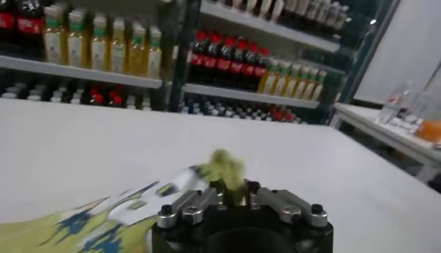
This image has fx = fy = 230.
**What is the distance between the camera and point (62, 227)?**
~9.2 in.

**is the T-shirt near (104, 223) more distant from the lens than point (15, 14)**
No.

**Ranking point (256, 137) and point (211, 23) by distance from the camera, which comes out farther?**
Point (211, 23).

